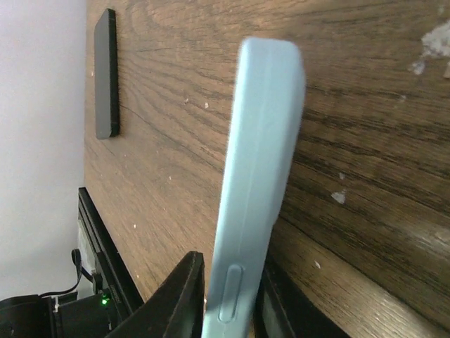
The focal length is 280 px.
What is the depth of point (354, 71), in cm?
9.5
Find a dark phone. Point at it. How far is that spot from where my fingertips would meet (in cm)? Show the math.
Where the fingertips would meet: at (228, 268), depth ≈ 9.5 cm
Dark phone: at (105, 40), depth ≈ 31.6 cm
Forward = object depth - fingertip depth = 31.6 - 9.5 = 22.1 cm
Right of the fingertips ≈ -13.8 cm
Down from the fingertips ≈ -18.3 cm
Straight-line distance = √(forward² + right² + down²) = √(22.1² + (-13.8)² + (-18.3)²) = 31.8 cm
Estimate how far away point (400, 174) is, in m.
0.085
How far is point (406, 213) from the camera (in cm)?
8.4
